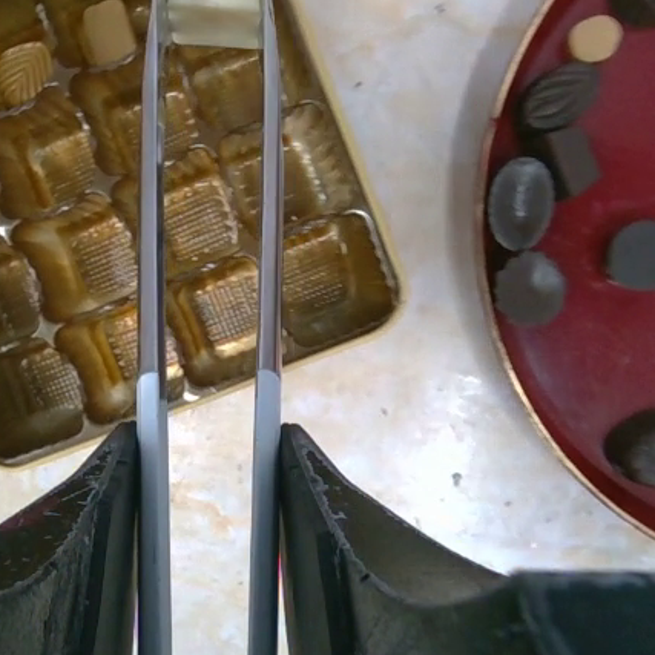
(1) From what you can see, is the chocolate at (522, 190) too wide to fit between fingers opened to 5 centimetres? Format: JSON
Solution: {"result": false}
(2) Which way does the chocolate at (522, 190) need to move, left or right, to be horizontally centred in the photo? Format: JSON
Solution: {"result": "left"}
